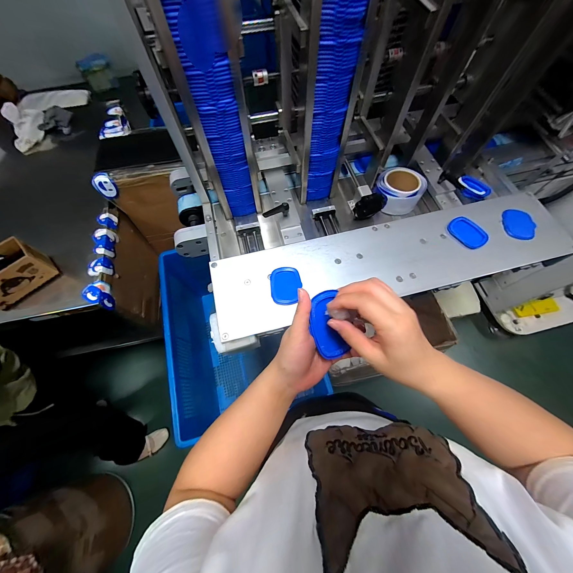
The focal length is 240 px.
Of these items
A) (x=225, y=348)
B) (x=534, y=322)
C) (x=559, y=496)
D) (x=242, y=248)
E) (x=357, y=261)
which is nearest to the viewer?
(x=559, y=496)

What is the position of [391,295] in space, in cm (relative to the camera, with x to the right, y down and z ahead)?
(11.0, 0.9, 25.3)

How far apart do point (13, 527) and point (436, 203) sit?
145.4 cm

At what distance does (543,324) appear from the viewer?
1.329 metres

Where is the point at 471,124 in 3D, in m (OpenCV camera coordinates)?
(0.416, -0.365, 0.546)

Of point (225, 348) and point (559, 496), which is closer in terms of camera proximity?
point (559, 496)

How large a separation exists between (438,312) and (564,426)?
0.863 m

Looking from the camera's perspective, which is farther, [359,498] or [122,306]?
[122,306]

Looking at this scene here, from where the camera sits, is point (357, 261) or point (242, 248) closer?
point (357, 261)

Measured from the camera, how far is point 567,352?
1.396 metres

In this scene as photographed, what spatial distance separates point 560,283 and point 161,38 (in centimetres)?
166.8

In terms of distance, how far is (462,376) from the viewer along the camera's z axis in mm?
275

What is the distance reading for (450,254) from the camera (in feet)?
1.749

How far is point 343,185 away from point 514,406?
0.618 metres

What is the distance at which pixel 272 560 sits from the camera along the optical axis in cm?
17.2

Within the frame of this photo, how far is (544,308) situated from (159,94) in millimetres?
1913

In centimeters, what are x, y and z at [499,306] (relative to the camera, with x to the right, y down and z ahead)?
(117.8, 11.1, 133.8)

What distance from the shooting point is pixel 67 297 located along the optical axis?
0.805m

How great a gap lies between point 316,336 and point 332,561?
7.05 inches

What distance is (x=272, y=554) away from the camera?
0.576 ft

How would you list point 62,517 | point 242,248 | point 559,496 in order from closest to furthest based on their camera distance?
point 559,496 → point 242,248 → point 62,517

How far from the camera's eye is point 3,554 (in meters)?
0.641

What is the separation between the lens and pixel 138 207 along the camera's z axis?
936mm
